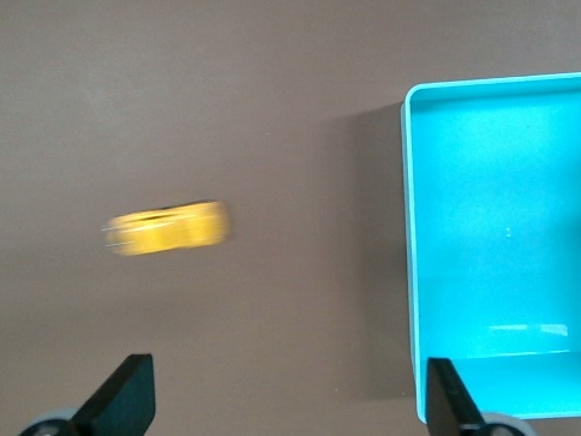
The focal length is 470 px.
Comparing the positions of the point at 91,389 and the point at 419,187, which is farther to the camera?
the point at 91,389

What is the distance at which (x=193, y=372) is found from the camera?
1.863 feet

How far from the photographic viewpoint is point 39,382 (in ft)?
1.937

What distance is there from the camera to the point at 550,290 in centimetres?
50.1

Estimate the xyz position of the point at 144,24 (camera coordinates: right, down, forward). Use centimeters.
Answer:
(-15.3, -20.3, 49.0)

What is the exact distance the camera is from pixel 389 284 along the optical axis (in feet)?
1.711

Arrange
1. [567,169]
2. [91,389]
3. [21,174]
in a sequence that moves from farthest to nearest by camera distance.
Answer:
[91,389], [21,174], [567,169]

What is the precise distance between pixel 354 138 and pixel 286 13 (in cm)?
14.7

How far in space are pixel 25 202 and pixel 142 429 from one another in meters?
0.476

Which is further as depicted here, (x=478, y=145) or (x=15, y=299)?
(x=15, y=299)

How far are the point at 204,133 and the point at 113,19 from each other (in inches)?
5.94

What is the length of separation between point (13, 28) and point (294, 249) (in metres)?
0.382

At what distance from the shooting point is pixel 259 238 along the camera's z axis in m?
0.525

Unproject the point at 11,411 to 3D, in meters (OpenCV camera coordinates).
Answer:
(-0.341, 0.236, 0.602)

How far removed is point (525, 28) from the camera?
0.451 m

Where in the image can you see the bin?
[411,270]

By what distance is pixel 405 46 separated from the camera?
1.532ft

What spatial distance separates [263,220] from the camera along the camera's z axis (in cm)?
52.1
